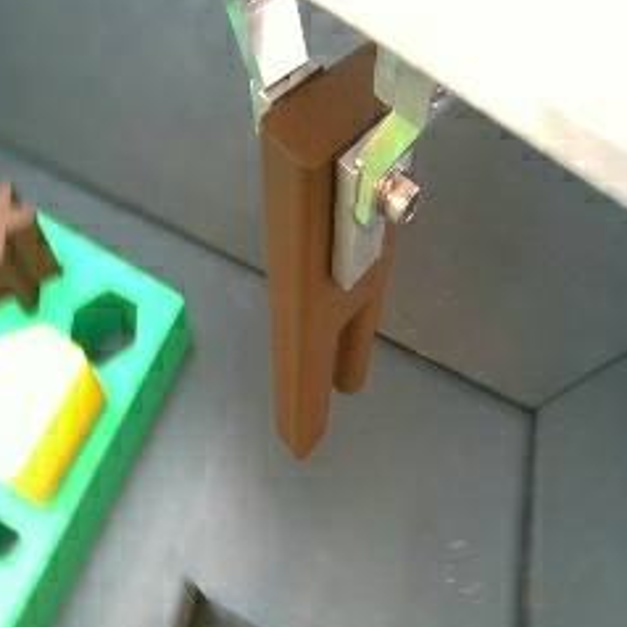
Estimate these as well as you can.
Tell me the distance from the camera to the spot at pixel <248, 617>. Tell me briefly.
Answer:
The depth is 11.2 inches.
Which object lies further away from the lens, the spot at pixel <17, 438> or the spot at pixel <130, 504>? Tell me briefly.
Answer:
The spot at pixel <130, 504> is the farther one.
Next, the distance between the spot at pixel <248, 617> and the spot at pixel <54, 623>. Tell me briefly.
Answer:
Around 5.1 inches, point to point.
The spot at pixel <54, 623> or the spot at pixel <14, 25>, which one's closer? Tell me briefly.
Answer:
the spot at pixel <54, 623>
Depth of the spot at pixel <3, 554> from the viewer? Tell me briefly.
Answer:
About 11.0 inches from the camera.
